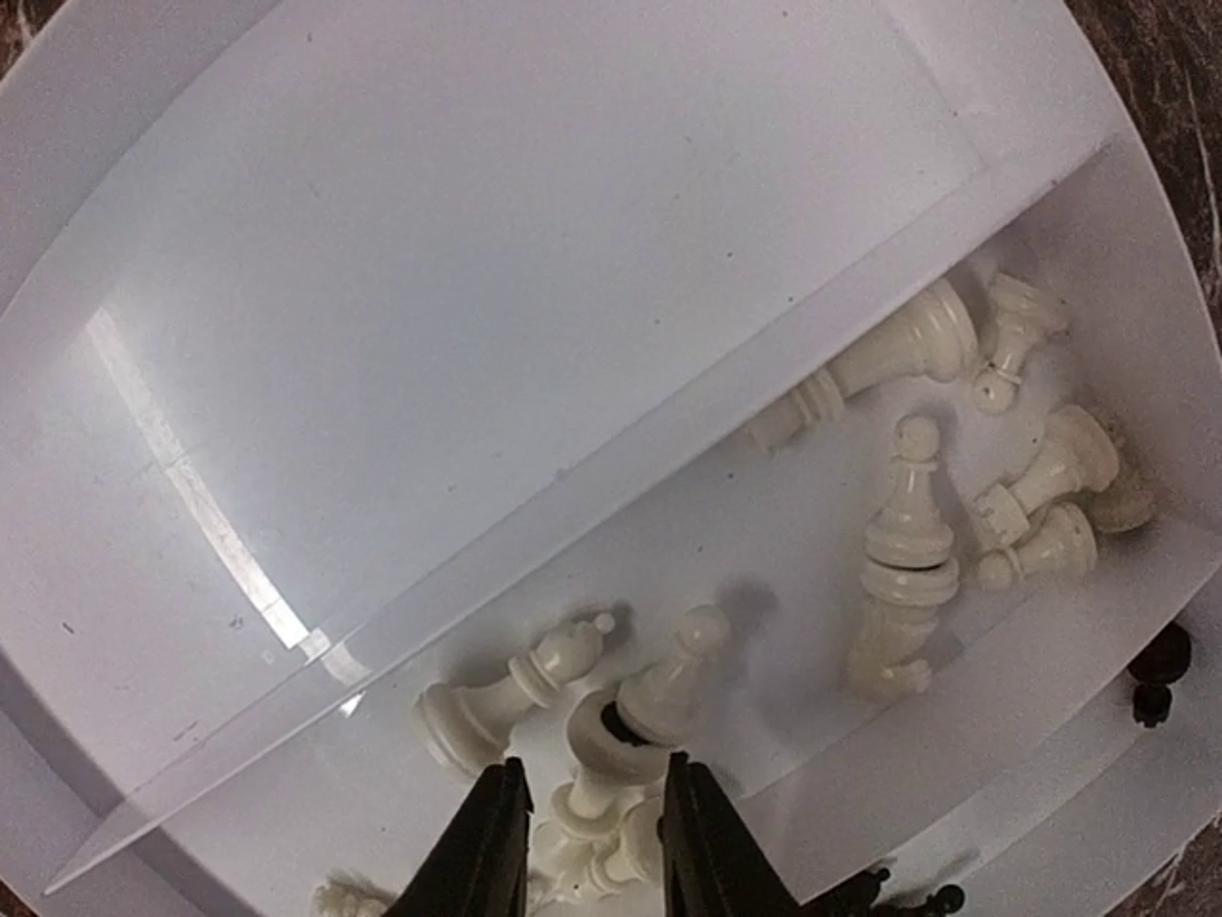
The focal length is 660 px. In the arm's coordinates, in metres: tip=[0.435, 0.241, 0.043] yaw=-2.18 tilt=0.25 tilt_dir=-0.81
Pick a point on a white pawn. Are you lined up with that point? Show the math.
White pawn: pixel (464, 725)
Where the gripper would land: (591, 730)
Error right in the image ≈ -0.022 m
Error up in the image ≈ 0.002 m
Image right, in the arm's axes = (cos(yaw), sin(yaw)) = (cos(-2.18), sin(-2.18)) = (-0.572, -0.820)
Image up, in the arm's axes = (-sin(yaw), cos(yaw)) = (0.820, -0.572)
Move = error right * image right + error up * image up = -0.022 * (-0.572, -0.820) + 0.002 * (0.820, -0.572) = (0.014, 0.017) m
Target = tip + move = (0.435, 0.241) + (0.014, 0.017) = (0.449, 0.258) m
Length of the move = sqrt(0.014^2 + 0.017^2) = 0.022 m
Lined up (within 0.02 m)? 0.022 >= 0.02, so no
